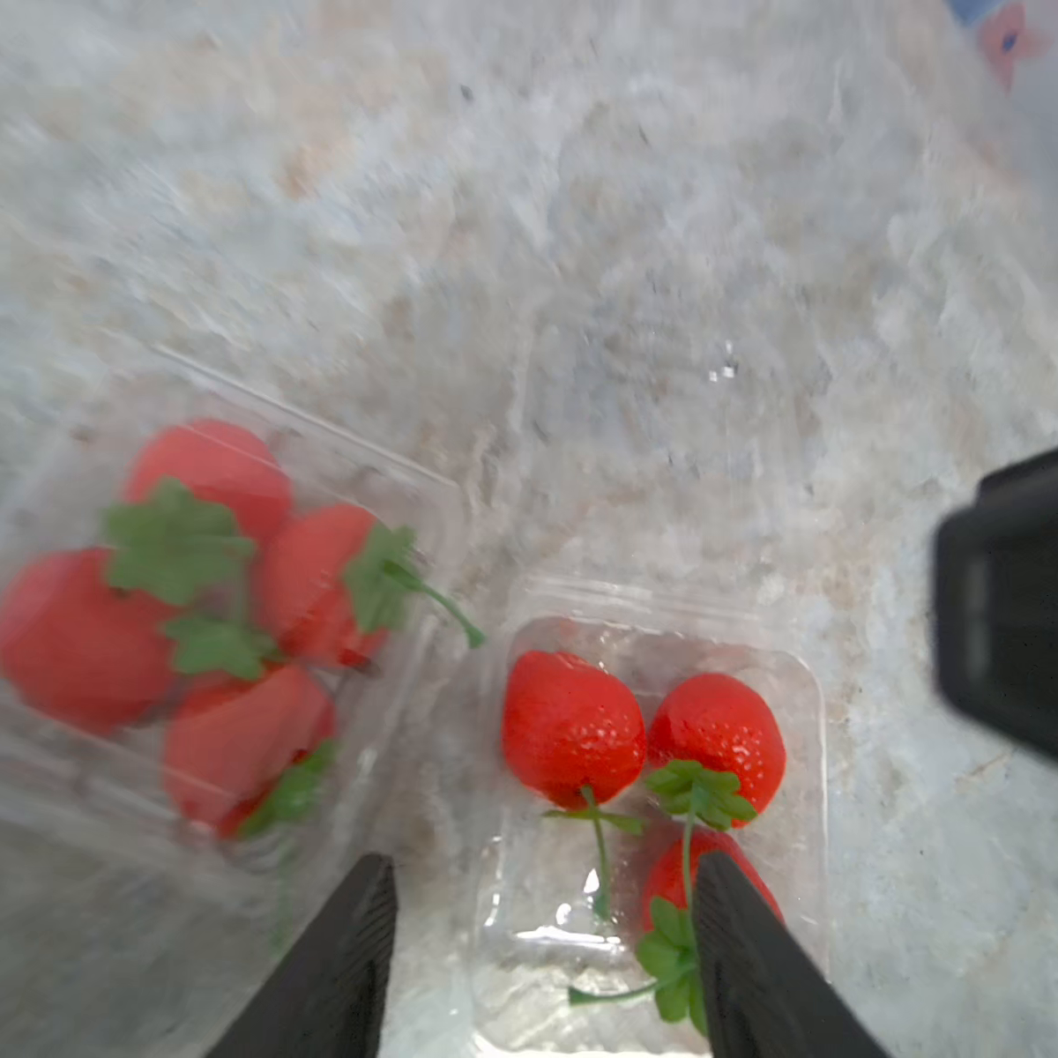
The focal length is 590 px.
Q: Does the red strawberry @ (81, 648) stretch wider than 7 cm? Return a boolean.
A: False
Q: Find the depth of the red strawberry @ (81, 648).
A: About 5.1 in.
